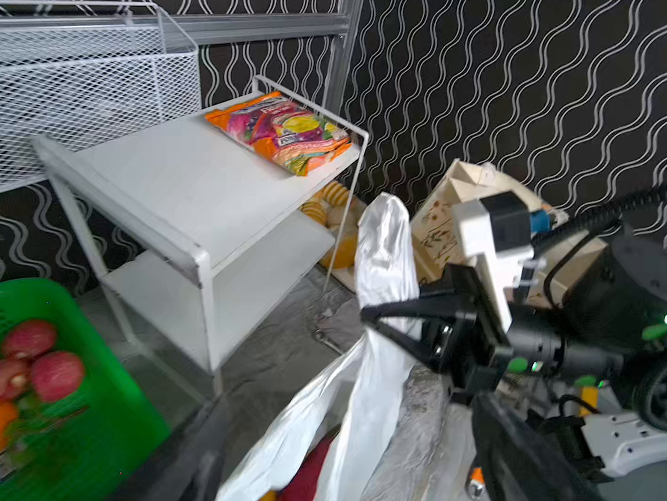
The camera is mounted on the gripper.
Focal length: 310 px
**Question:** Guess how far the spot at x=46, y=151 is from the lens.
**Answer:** 303 mm

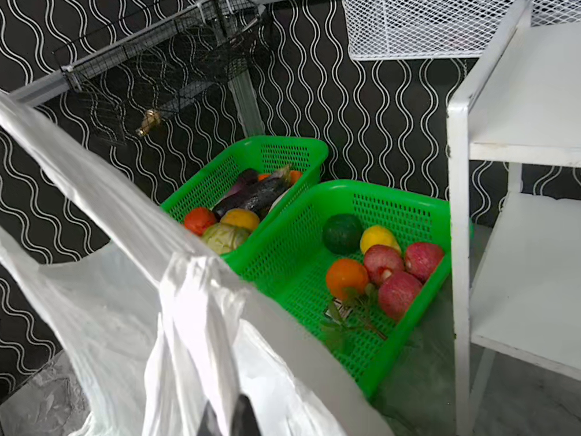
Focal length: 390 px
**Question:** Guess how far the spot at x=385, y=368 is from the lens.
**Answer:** 437 mm

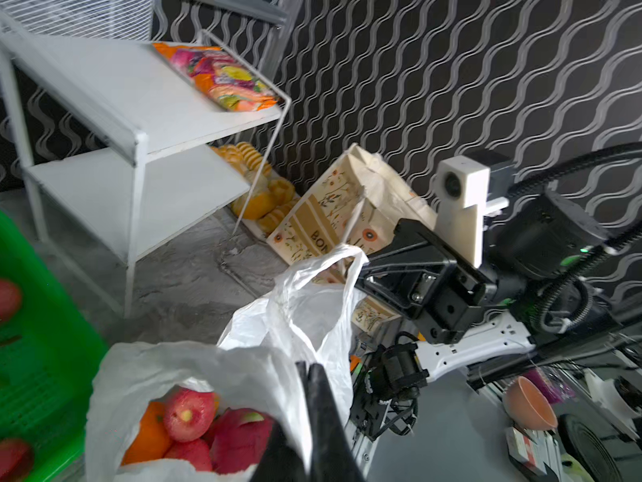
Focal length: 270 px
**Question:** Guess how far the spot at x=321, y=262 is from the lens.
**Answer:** 175 mm

